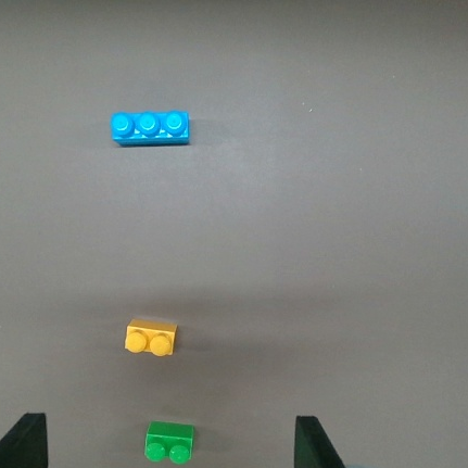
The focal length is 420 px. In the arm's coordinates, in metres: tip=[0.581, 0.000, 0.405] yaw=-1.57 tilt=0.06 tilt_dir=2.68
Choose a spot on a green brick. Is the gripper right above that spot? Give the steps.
Green brick: pixel (171, 441)
Where the gripper would land: (200, 267)
Offset right in the image ≈ -0.043 m
Offset up in the image ≈ -0.229 m
Image right, in the arm's axes = (cos(yaw), sin(yaw)) = (cos(-1.57), sin(-1.57)) = (0.001, -1.000)
Image up, in the arm's axes = (-sin(yaw), cos(yaw)) = (1.000, 0.001)
Move = offset right · image right + offset up · image up = -0.043 · (0.001, -1.000) + (-0.229) · (1.000, 0.001) = (-0.229, 0.043) m
Target = tip + move = (0.581, 0.000) + (-0.229, 0.043) = (0.352, 0.043) m
Distance to move = √((-0.229)² + 0.043²) = 0.233 m
Lined up (within 0.02 m)? 0.233 ≥ 0.02, so no
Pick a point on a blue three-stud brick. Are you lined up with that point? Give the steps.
Blue three-stud brick: pixel (150, 127)
Where the gripper would land: (200, 267)
Offset right in the image ≈ -0.056 m
Offset up in the image ≈ 0.179 m
Image right, in the arm's axes = (cos(yaw), sin(yaw)) = (cos(-1.57), sin(-1.57)) = (0.001, -1.000)
Image up, in the arm's axes = (-sin(yaw), cos(yaw)) = (1.000, 0.001)
Move = offset right · image right + offset up · image up = -0.056 · (0.001, -1.000) + 0.179 · (1.000, 0.001) = (0.179, 0.056) m
Target = tip + move = (0.581, 0.000) + (0.179, 0.056) = (0.760, 0.056) m
Distance to move = √(0.179² + 0.056²) = 0.188 m
Lined up (within 0.02 m)? 0.188 ≥ 0.02, so no
